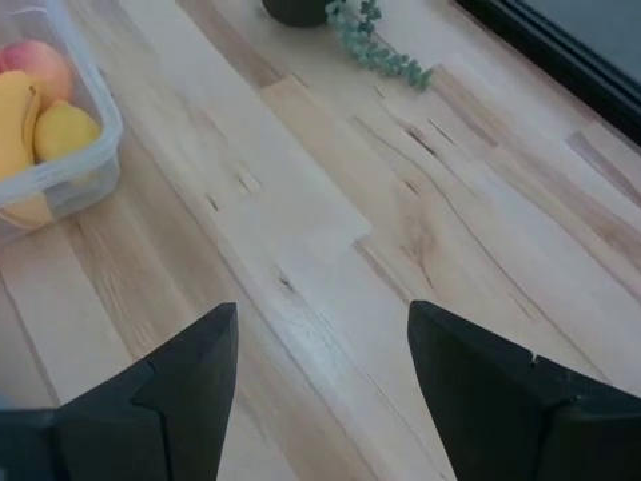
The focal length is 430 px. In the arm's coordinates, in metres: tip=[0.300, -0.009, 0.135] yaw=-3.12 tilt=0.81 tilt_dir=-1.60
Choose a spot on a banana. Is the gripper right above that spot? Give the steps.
Banana: at (7, 102)
Going straight down, the gripper lands at: (288, 391)
Gap right in the image ≈ -0.171 m
Gap up in the image ≈ 0.155 m
Image right, in the arm's axes = (cos(yaw), sin(yaw)) = (cos(-3.12), sin(-3.12)) = (-1.000, -0.022)
Image up, in the arm's axes = (-sin(yaw), cos(yaw)) = (0.022, -1.000)
Move = gap right × image right + gap up × image up = -0.171 × (-1.000, -0.022) + 0.155 × (0.022, -1.000) = (0.174, -0.151) m
Target = tip + move = (0.300, -0.009) + (0.174, -0.151) = (0.474, -0.160) m
Length of the move = √(0.174² + (-0.151)²) = 0.230 m
Lined up (within 0.02 m)? 0.230 ≥ 0.02, so no
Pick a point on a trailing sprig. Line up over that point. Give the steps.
Trailing sprig: at (375, 55)
Going straight down, the gripper lands at: (288, 391)
Gap right in the image ≈ 0.074 m
Gap up in the image ≈ 0.267 m
Image right, in the arm's axes = (cos(yaw), sin(yaw)) = (cos(-3.12), sin(-3.12)) = (-1.000, -0.022)
Image up, in the arm's axes = (-sin(yaw), cos(yaw)) = (0.022, -1.000)
Move = gap right × image right + gap up × image up = 0.074 × (-1.000, -0.022) + 0.267 × (0.022, -1.000) = (-0.068, -0.269) m
Target = tip + move = (0.300, -0.009) + (-0.068, -0.269) = (0.232, -0.278) m
Length of the move = √((-0.068)² + (-0.269)²) = 0.277 m
Lined up before moving (within 0.02 m)? 0.277 ≥ 0.02, so no
